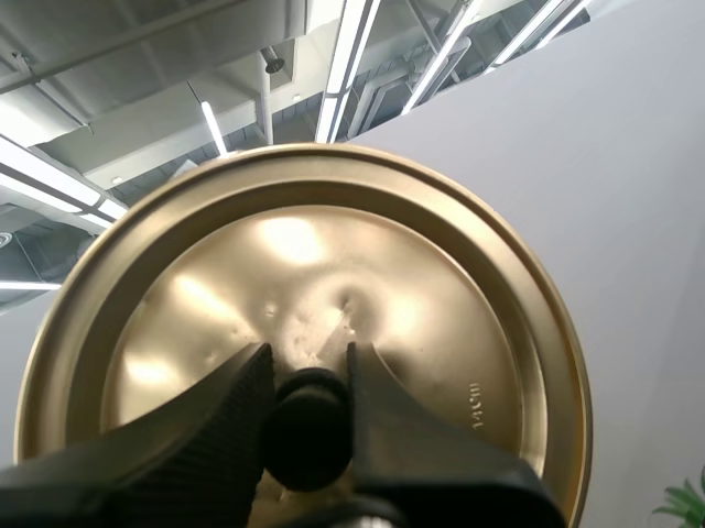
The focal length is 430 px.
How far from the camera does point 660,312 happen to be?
496mm

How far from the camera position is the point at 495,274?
6.04 inches

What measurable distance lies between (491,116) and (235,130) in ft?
11.324

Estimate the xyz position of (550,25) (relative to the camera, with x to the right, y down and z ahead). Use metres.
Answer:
(1.578, -1.976, 3.527)

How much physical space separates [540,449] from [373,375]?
0.278ft

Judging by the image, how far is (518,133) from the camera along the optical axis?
1.577ft

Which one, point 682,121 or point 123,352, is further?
point 682,121

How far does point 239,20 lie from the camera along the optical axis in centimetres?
208.1

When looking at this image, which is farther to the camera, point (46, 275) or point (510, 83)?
point (46, 275)

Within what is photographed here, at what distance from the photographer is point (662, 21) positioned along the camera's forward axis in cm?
52.5

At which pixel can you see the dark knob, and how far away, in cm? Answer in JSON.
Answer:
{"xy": [306, 435], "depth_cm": 10.7}

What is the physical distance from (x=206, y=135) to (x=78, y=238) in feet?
4.084

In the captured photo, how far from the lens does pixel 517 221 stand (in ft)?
1.547

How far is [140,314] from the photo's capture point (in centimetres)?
15.0

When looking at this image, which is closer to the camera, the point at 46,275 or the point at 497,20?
the point at 46,275

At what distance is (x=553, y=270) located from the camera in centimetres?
47.5

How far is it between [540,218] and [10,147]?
2.298 m

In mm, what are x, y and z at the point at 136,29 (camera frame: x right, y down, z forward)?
(-954, -996, 1802)
